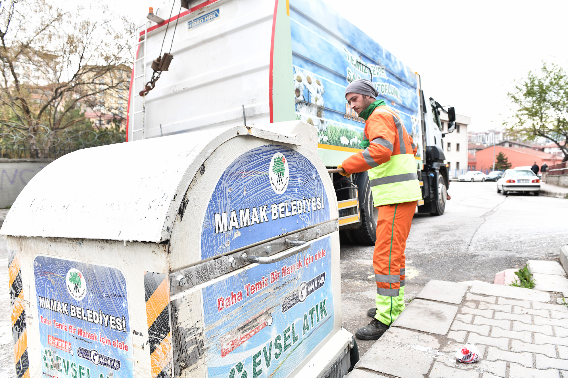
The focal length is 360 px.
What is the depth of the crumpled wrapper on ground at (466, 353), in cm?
198.3
